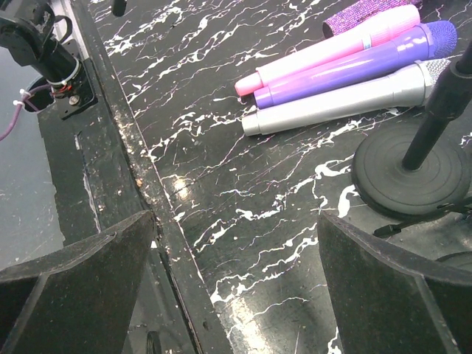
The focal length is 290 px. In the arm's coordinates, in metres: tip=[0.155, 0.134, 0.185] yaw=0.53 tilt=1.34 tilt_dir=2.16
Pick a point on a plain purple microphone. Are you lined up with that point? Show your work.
Plain purple microphone: pixel (428, 40)
Spot straight below the gripper: (276, 271)
Offset right in the picture ≈ 0.190 m
Offset up in the picture ≈ 0.228 m
Picture right, in the arm's axes = (cos(yaw), sin(yaw)) = (cos(0.53), sin(0.53)) = (0.863, 0.506)
Picture up, in the arm's axes = (-sin(yaw), cos(yaw)) = (-0.506, 0.863)
Move = offset right × picture right + offset up × picture up = 0.190 × (0.863, 0.506) + 0.228 × (-0.506, 0.863) = (0.049, 0.293) m
New position = tip + move = (0.155, 0.134) + (0.049, 0.293) = (0.204, 0.427) m
Distance to move = √(0.049² + 0.293²) = 0.297 m
Lined up (within 0.02 m)? 0.297 ≥ 0.02, so no
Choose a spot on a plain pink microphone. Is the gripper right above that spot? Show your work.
Plain pink microphone: pixel (384, 26)
Spot straight below the gripper: (276, 271)
Offset right in the picture ≈ 0.155 m
Offset up in the picture ≈ 0.271 m
Picture right, in the arm's axes = (cos(yaw), sin(yaw)) = (cos(0.53), sin(0.53)) = (0.863, 0.506)
Picture up, in the arm's axes = (-sin(yaw), cos(yaw)) = (-0.506, 0.863)
Move = offset right × picture right + offset up × picture up = 0.155 × (0.863, 0.506) + 0.271 × (-0.506, 0.863) = (-0.003, 0.312) m
New position = tip + move = (0.155, 0.134) + (-0.003, 0.312) = (0.152, 0.446) m
Distance to move = √((-0.003)² + 0.312²) = 0.312 m
Lined up (within 0.02 m)? 0.312 ≥ 0.02, so no
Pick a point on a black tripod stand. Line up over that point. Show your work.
Black tripod stand: pixel (407, 173)
Spot straight below the gripper: (276, 271)
Offset right in the picture ≈ 0.140 m
Offset up in the picture ≈ 0.085 m
Picture right, in the arm's axes = (cos(yaw), sin(yaw)) = (cos(0.53), sin(0.53)) = (0.863, 0.506)
Picture up, in the arm's axes = (-sin(yaw), cos(yaw)) = (-0.506, 0.863)
Move = offset right × picture right + offset up × picture up = 0.140 × (0.863, 0.506) + 0.085 × (-0.506, 0.863) = (0.078, 0.144) m
New position = tip + move = (0.155, 0.134) + (0.078, 0.144) = (0.233, 0.278) m
Distance to move = √(0.078² + 0.144²) = 0.164 m
Lined up to begin with (within 0.02 m)? 0.164 ≥ 0.02, so no
